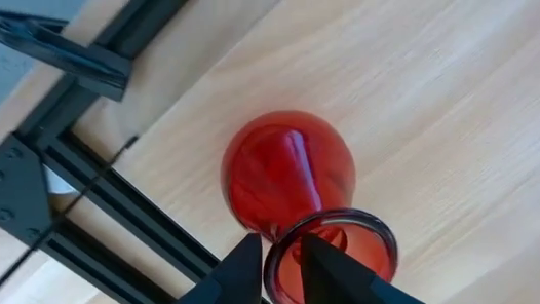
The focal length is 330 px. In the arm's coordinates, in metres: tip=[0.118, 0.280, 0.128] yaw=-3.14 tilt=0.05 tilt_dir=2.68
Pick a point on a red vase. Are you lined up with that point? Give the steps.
Red vase: at (287, 160)
Spot straight below the gripper: (278, 246)
Error right in the picture ≈ 0.008 m
Error up in the picture ≈ 0.018 m
Picture right, in the arm's axes = (cos(yaw), sin(yaw)) = (cos(-3.14), sin(-3.14)) = (-1.000, -0.002)
Picture up, in the arm's axes = (-sin(yaw), cos(yaw)) = (0.002, -1.000)
Move = error right × picture right + error up × picture up = 0.008 × (-1.000, -0.002) + 0.018 × (0.002, -1.000) = (-0.008, -0.018) m
Target = tip + move = (0.118, 0.280) + (-0.008, -0.018) = (0.110, 0.262) m
Distance to move = √((-0.008)² + (-0.018)²) = 0.01970 m
Lined up (within 0.02 m)? 0.01970 < 0.02, so yes
